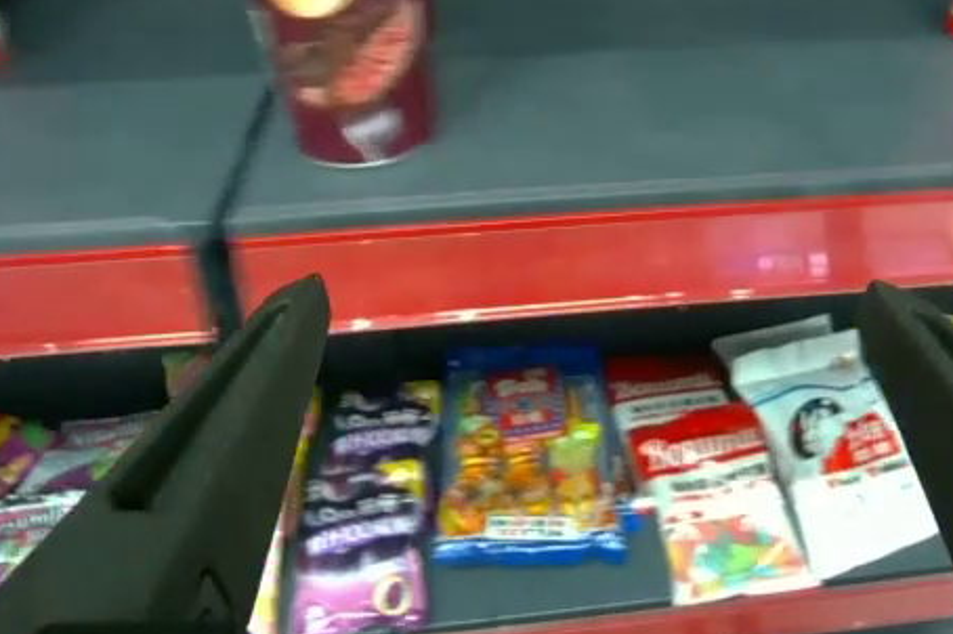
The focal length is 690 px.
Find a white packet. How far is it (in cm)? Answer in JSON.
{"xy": [802, 381], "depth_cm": 68.0}
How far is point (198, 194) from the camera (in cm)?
27.9
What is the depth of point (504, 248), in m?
0.268
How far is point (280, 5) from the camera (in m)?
0.250
